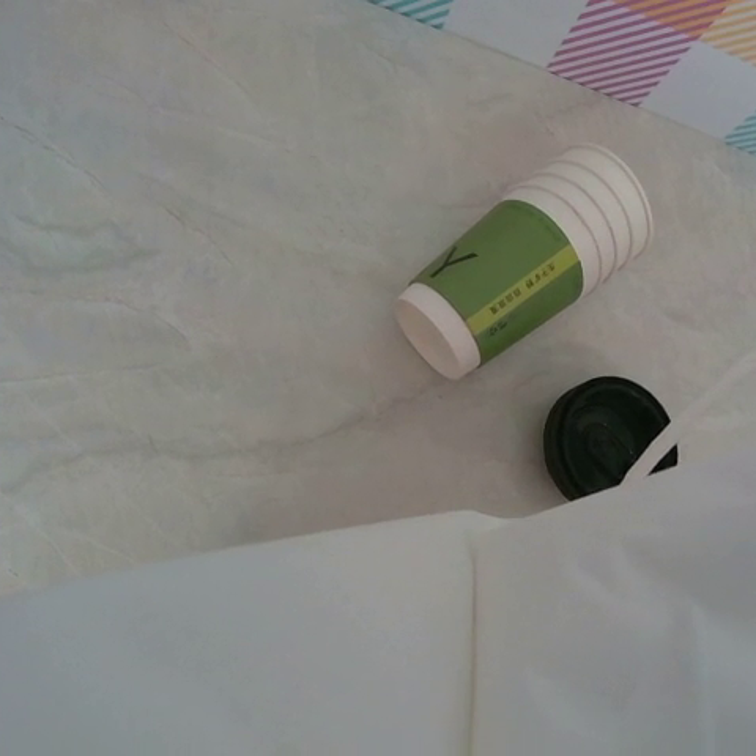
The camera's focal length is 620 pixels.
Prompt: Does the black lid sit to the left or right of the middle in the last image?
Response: Right.

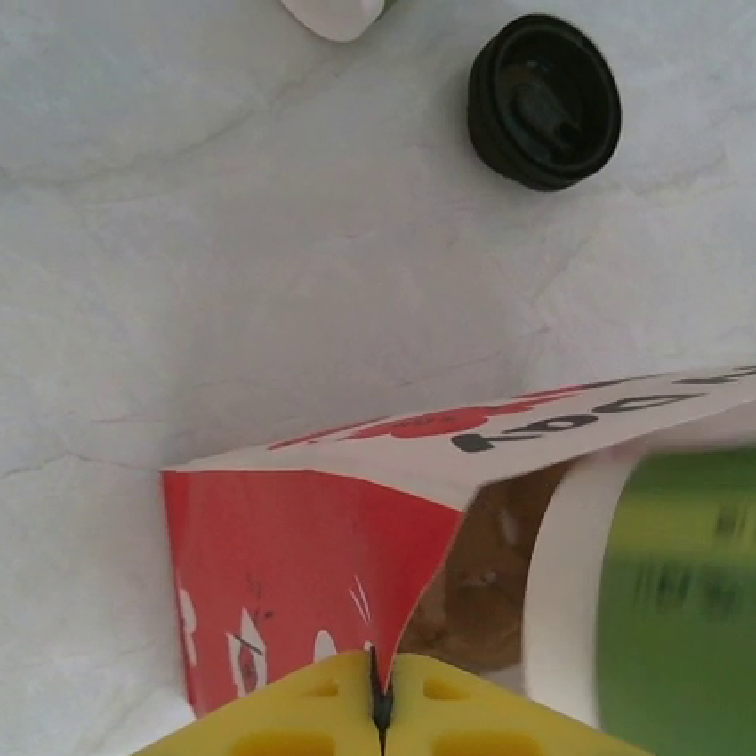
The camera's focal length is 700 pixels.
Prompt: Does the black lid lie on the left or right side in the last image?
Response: Right.

